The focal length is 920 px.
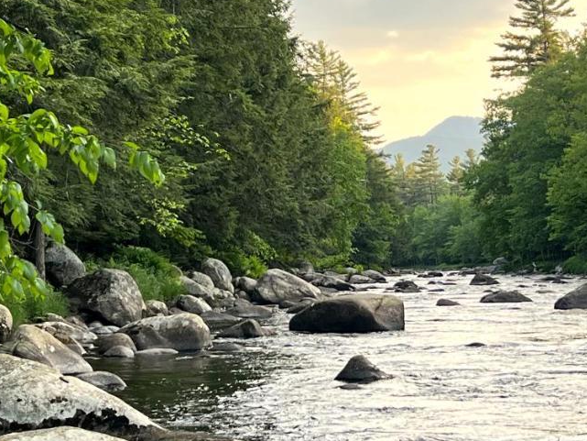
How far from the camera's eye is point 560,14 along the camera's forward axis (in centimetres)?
7493

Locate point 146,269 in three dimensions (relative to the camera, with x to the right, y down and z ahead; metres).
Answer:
(-3.84, 1.27, 24.33)

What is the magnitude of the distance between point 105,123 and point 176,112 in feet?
32.4

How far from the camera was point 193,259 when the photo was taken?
1164 inches

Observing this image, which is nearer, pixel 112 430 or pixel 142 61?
pixel 112 430

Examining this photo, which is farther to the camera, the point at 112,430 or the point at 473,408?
the point at 473,408

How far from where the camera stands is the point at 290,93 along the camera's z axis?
38.6 metres

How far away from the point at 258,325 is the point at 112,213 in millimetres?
4390

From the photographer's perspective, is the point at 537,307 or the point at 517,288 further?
the point at 517,288

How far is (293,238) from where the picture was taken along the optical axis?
3731cm

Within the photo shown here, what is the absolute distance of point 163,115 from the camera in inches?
821

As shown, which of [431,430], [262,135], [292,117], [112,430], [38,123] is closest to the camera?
[38,123]

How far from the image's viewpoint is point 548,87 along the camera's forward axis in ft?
183

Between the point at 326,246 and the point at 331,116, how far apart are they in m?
16.7

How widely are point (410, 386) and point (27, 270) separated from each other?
6.72 metres

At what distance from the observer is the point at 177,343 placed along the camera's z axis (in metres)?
15.1

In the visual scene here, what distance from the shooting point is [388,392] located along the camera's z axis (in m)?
10.3

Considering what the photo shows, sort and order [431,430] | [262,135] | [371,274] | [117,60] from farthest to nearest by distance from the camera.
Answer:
[371,274] → [262,135] → [117,60] → [431,430]

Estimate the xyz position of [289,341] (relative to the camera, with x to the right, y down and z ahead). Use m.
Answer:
(-0.06, 2.15, 16.34)

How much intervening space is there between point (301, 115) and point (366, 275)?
1384cm

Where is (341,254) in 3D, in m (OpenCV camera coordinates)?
(2.89, 2.05, 55.26)

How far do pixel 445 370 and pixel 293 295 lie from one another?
15821 mm

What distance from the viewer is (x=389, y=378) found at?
11.4 meters
